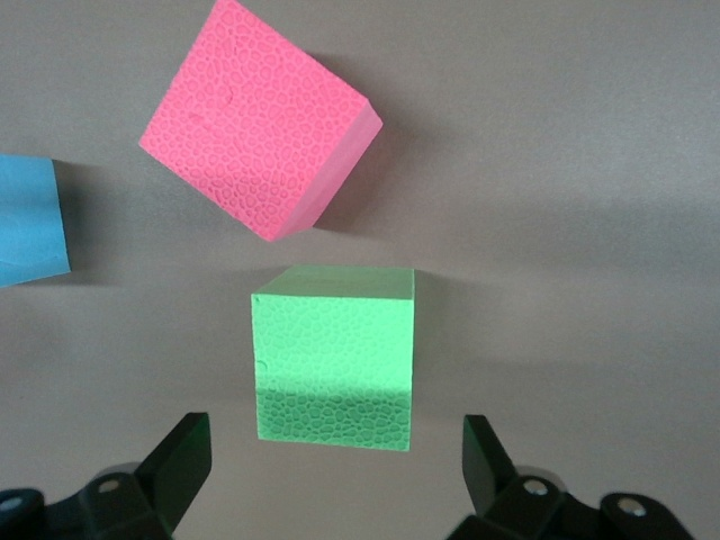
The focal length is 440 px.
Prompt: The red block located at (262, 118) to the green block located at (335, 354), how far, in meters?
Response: Estimated: 0.086 meters.

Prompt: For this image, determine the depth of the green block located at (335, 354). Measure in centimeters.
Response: Approximately 15.9 centimeters.

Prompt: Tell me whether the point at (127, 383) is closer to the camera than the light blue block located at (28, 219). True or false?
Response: False

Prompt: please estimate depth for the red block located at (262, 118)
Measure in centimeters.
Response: The depth is 14.7 centimeters.

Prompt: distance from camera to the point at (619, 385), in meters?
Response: Around 0.211 meters.

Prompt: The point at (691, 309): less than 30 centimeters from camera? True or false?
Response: True

